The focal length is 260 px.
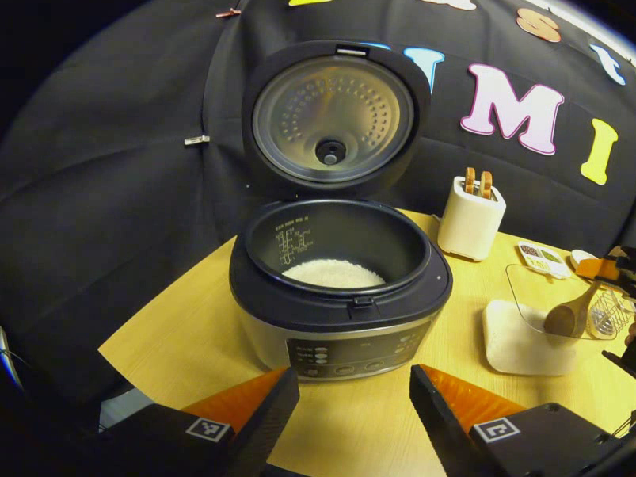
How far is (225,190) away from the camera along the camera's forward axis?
921 millimetres

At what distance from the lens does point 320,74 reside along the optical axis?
0.235m

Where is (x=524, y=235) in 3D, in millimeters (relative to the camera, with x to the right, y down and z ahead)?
(707, -25, 660)

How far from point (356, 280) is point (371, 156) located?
20.8 cm

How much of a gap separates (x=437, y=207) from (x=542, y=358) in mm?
623

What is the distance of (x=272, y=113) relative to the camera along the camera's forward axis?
27.8 centimetres

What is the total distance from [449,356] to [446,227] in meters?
0.335

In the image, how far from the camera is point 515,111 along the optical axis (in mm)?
506

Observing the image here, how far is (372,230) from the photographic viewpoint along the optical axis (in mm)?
357

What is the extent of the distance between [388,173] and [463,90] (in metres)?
0.564

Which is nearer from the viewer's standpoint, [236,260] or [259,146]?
[236,260]

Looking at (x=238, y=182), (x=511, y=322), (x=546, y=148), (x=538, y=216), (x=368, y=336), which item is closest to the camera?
(x=368, y=336)

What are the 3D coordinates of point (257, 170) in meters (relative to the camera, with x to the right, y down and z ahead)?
(-0.085, -0.105, 0.331)

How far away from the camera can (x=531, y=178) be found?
577 mm

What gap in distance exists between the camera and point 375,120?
29.4 centimetres

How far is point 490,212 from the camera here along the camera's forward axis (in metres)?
0.426
